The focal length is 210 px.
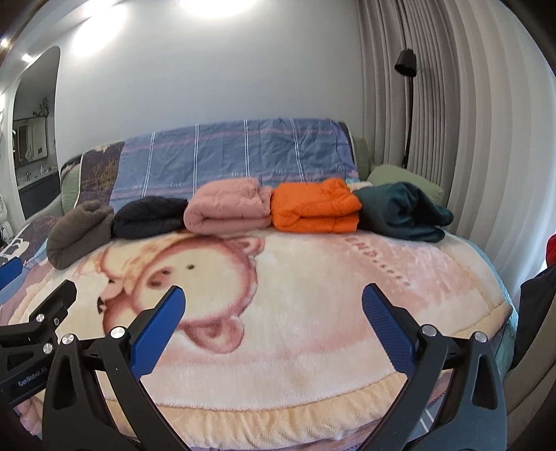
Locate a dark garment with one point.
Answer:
[535,312]

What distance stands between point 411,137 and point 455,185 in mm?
406

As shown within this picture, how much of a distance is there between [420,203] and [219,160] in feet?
3.383

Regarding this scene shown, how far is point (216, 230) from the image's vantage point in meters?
0.493

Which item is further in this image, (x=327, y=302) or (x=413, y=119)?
(x=413, y=119)

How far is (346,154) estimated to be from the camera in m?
1.231

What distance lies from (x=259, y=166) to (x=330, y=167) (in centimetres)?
42.4

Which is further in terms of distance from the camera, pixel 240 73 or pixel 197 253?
pixel 240 73

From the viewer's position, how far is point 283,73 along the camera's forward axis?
3.940 feet

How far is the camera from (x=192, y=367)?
199mm

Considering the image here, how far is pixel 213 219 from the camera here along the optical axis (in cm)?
49.1

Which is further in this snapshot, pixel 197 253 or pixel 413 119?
pixel 413 119

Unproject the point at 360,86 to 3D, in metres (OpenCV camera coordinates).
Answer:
(0.671, -1.081, 1.308)

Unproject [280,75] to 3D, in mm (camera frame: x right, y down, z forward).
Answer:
(38, -1028, 1204)

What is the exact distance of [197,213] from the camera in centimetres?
47.4

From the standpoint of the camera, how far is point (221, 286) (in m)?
0.337

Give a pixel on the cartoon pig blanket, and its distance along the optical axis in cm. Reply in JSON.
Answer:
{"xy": [295, 347], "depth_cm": 23.2}

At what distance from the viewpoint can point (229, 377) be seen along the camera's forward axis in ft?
0.632

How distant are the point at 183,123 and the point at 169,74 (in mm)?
410
